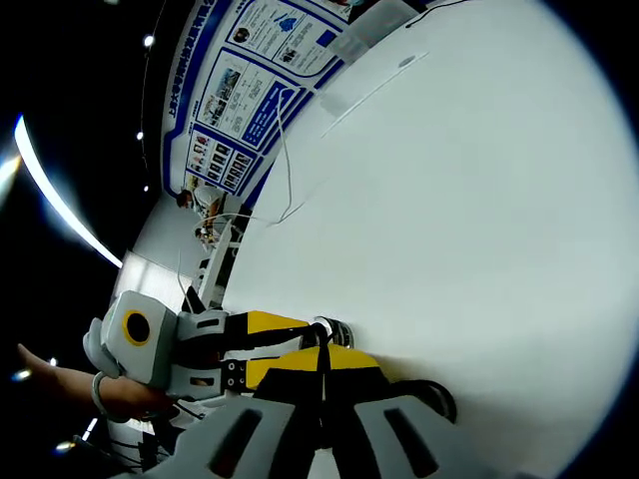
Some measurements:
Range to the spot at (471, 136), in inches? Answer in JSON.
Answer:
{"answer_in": 4.3}
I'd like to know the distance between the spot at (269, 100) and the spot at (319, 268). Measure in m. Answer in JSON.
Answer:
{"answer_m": 2.355}
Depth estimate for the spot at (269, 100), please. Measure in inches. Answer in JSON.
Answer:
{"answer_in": 72.0}
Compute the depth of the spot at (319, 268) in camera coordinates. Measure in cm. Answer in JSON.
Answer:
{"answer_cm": 20.6}
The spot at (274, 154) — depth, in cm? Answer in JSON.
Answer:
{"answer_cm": 258.0}
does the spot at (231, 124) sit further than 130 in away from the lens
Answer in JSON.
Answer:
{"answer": false}
